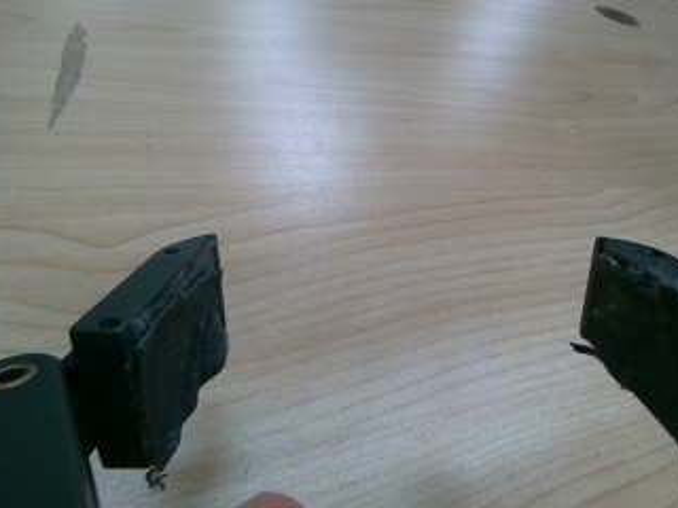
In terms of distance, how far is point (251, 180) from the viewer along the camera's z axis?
0.172 metres

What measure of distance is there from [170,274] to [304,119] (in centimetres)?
14.8

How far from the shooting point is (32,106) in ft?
0.581

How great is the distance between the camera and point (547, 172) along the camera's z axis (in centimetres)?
22.1

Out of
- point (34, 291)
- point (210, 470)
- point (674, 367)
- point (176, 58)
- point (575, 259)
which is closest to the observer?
point (674, 367)

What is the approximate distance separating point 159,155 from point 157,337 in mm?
120

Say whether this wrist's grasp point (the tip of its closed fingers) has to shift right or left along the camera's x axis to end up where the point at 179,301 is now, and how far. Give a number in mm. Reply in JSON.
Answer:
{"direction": "left", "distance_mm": 41}

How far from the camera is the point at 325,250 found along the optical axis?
0.155 metres

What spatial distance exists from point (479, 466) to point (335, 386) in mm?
41

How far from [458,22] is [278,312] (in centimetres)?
31.4

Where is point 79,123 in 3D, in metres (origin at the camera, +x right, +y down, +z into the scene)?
(-0.098, -0.049, 0.175)

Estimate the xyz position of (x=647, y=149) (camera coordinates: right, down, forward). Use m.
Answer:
(0.183, -0.062, 0.263)

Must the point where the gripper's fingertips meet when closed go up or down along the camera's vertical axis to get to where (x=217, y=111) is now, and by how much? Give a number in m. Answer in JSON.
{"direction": "up", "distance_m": 0.068}

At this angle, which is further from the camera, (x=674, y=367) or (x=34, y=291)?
(x=34, y=291)

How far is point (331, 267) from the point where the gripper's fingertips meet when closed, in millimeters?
42

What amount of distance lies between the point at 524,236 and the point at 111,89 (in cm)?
18.1

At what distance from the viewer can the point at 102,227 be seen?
143mm

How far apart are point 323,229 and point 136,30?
16.0cm

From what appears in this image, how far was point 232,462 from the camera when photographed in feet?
0.338

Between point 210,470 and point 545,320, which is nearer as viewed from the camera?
point 210,470

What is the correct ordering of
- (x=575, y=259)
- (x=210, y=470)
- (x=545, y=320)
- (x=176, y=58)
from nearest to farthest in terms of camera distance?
1. (x=210, y=470)
2. (x=545, y=320)
3. (x=575, y=259)
4. (x=176, y=58)

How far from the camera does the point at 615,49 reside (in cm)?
39.1

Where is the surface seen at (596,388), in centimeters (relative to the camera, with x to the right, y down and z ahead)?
(7.9, 4.1, 13.6)

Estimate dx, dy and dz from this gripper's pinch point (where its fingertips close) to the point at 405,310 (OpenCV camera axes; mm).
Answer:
(6, 11, 31)

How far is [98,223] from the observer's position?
0.144 meters

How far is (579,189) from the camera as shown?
0.216 metres
